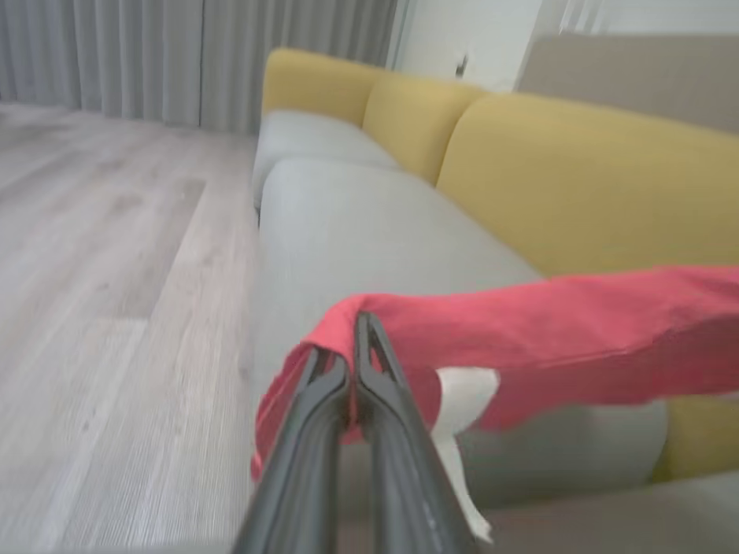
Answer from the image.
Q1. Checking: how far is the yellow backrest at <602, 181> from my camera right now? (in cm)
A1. 78 centimetres

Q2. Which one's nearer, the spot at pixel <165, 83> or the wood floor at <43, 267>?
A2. The wood floor at <43, 267>

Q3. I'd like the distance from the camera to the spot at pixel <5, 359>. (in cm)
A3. 74 centimetres

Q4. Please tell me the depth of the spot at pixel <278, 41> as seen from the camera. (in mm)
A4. 3025 millimetres

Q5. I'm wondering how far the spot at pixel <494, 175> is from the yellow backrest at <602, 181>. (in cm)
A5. 37 centimetres

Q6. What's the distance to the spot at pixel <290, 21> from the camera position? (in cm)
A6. 298 centimetres

